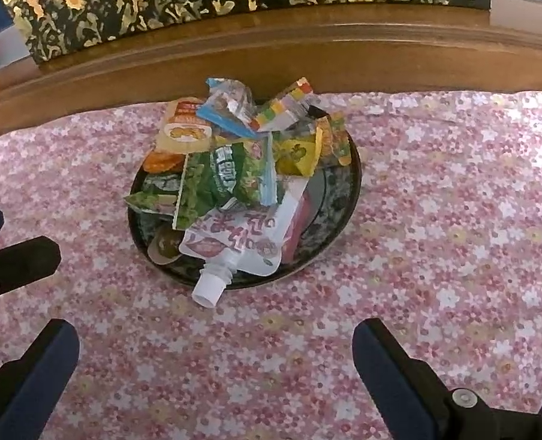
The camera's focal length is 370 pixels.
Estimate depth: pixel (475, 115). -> Approximately 25.4 centimetres.
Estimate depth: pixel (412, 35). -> Approximately 24.3 centimetres.
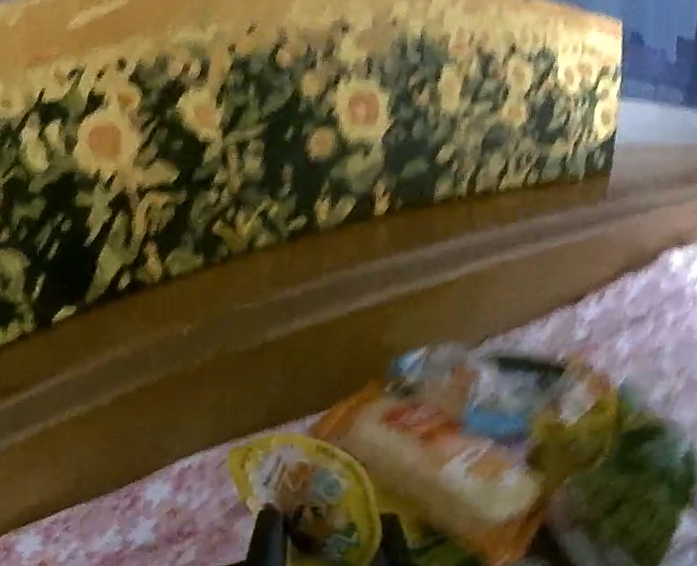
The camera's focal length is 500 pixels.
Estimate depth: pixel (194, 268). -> Approximately 21.0 centimetres.
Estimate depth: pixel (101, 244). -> Approximately 18.1 centimetres.
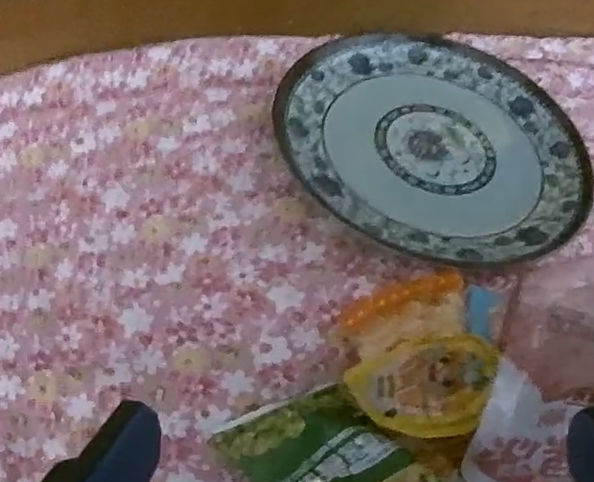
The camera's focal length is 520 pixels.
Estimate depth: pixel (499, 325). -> Approximately 18.0 centimetres.
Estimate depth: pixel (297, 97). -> Approximately 26.7 centimetres.
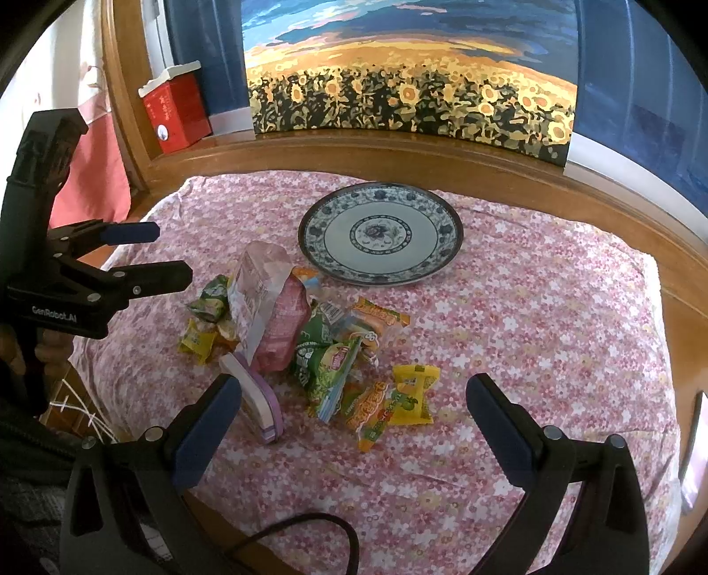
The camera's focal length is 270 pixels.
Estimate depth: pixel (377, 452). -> Approximately 15.1 centimetres.
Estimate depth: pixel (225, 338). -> Approximately 20.5 centimetres.
